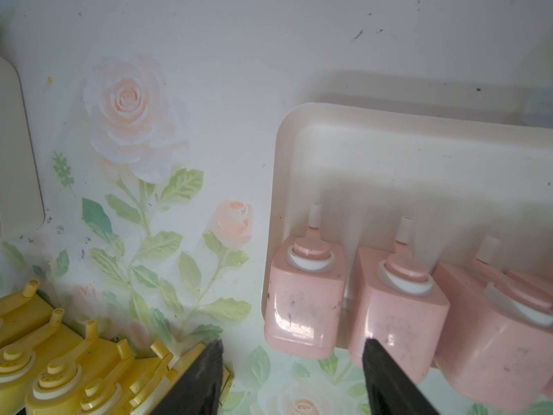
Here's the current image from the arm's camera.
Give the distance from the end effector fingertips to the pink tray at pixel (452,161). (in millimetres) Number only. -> 195
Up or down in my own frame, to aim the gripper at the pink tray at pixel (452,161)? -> up
